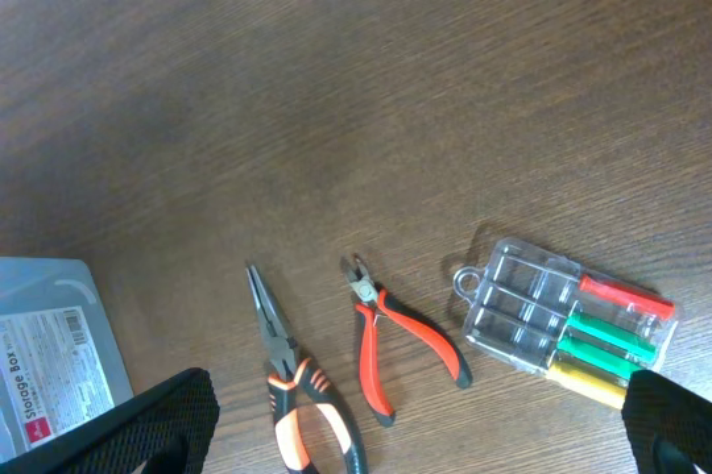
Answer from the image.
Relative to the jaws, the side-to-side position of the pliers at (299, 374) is 8.0 cm left.
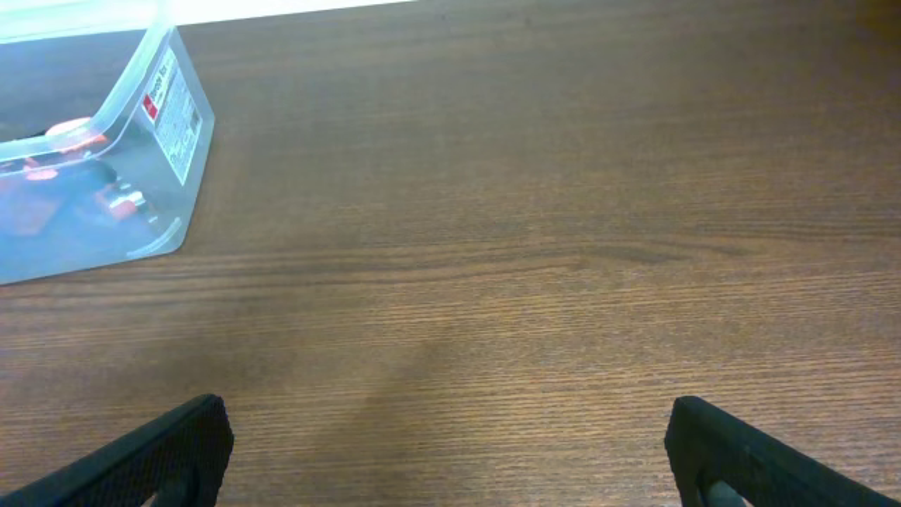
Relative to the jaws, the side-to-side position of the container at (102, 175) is 18.7 cm left.
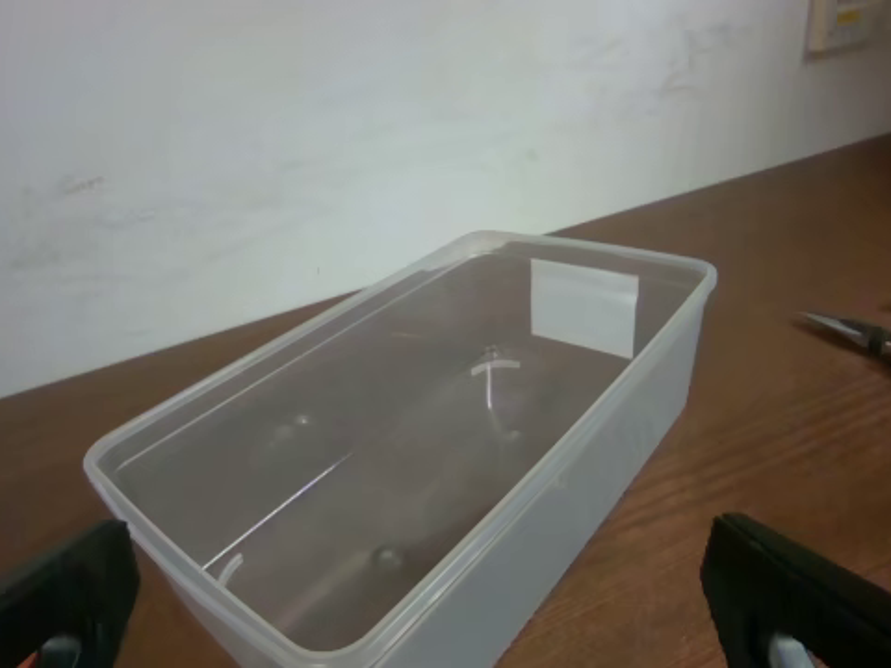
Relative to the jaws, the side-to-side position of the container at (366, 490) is 3.5 cm left.
